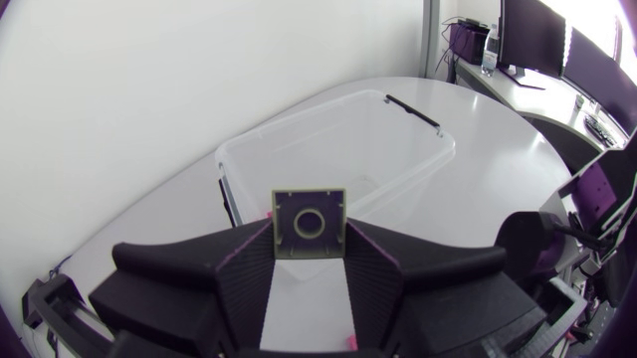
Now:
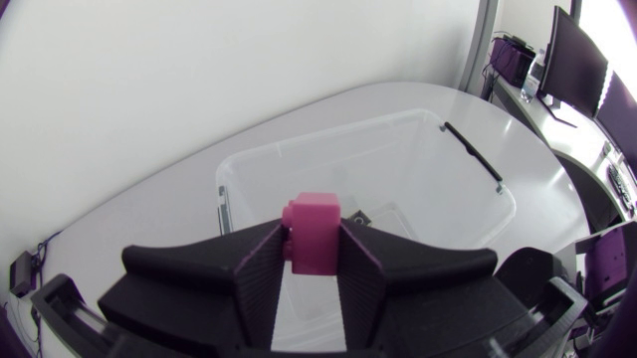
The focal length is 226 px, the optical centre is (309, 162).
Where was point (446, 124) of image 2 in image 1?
[388, 97]
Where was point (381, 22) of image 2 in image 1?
[337, 30]
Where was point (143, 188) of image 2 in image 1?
[149, 201]
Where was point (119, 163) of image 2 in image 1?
[125, 181]
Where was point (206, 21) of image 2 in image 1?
[189, 50]
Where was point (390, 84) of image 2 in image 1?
[354, 83]
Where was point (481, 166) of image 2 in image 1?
[419, 119]
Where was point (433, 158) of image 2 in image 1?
[385, 126]
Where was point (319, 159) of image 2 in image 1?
[291, 138]
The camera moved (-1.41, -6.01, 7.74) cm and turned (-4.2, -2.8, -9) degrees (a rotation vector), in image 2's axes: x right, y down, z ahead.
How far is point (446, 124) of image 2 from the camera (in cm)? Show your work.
Same point in image 1: (388, 97)
Lens distortion: too large to triangulate
Depth by eye ≈ 24.5 cm
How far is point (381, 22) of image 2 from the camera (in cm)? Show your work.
Same point in image 1: (337, 30)
Lens distortion: too large to triangulate
Depth by eye ≈ 56.5 cm
